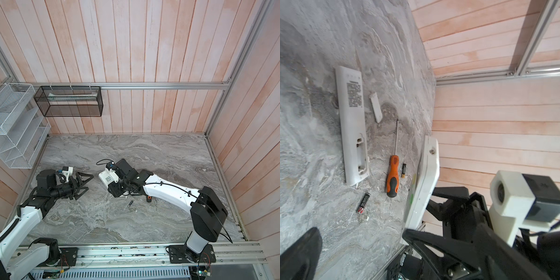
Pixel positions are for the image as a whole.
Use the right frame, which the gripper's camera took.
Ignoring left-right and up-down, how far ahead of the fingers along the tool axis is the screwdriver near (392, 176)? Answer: 10.5 in
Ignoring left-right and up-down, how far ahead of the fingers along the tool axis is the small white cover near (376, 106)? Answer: 10.8 in
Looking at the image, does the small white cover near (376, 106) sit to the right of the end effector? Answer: no
